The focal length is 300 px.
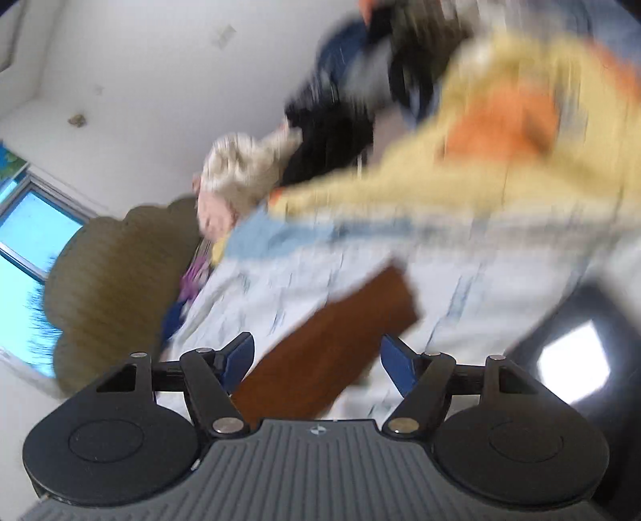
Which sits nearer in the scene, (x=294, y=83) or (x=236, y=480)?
(x=236, y=480)

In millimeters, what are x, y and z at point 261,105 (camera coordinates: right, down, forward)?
(-386, -1104, 1795)

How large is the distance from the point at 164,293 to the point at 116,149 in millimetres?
1406

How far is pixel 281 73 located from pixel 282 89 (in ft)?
0.379

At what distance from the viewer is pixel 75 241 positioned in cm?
135.9

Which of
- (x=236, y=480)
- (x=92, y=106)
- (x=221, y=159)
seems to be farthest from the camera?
(x=92, y=106)

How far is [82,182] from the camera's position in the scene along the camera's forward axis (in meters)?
1.586

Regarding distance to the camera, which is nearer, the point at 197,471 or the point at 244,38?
the point at 197,471

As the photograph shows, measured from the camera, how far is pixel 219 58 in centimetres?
153.4

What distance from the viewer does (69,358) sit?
1039mm

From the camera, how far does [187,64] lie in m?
1.546

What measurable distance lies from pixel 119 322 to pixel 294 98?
4.576 feet

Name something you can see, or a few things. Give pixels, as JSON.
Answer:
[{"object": "sleeve", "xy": [340, 328]}]

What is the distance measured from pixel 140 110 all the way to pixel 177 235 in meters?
1.060

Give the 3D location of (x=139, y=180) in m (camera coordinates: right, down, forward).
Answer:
(-1.387, -0.683, 1.948)

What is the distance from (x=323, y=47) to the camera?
0.697 metres

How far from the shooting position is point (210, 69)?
5.204ft

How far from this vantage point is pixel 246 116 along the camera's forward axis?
6.060 feet
